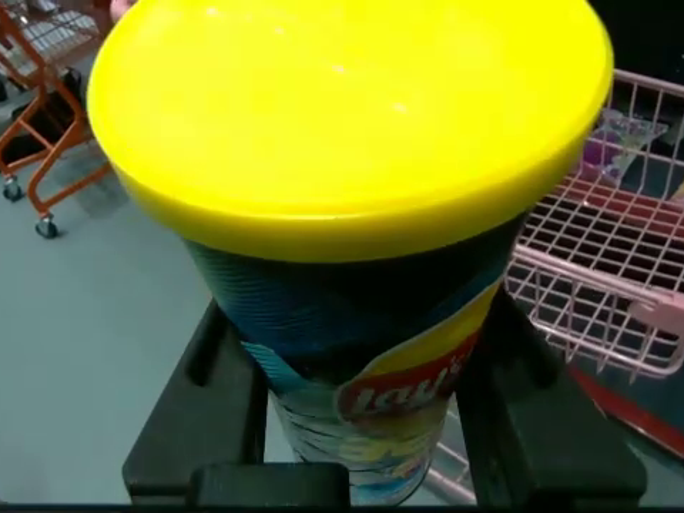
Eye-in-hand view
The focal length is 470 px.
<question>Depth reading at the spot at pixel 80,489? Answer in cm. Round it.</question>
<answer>About 97 cm from the camera.</answer>
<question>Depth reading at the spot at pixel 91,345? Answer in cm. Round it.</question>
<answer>About 125 cm from the camera.</answer>
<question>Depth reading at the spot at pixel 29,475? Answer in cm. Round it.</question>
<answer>About 101 cm from the camera.</answer>
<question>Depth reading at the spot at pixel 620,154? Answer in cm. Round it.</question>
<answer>About 74 cm from the camera.</answer>
